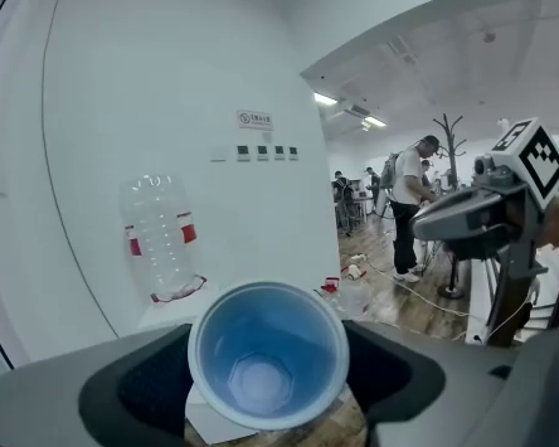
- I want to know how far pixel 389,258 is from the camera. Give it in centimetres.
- 277.5 centimetres from the camera.
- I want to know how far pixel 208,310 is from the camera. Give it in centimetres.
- 8.8 centimetres from the camera.
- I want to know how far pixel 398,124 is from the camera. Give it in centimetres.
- 474.6 centimetres from the camera.
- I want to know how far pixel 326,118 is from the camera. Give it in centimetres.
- 402.0 centimetres from the camera.
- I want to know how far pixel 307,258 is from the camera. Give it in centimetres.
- 134.4 centimetres from the camera.
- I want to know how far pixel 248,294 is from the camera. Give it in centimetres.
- 10.0 centimetres from the camera.
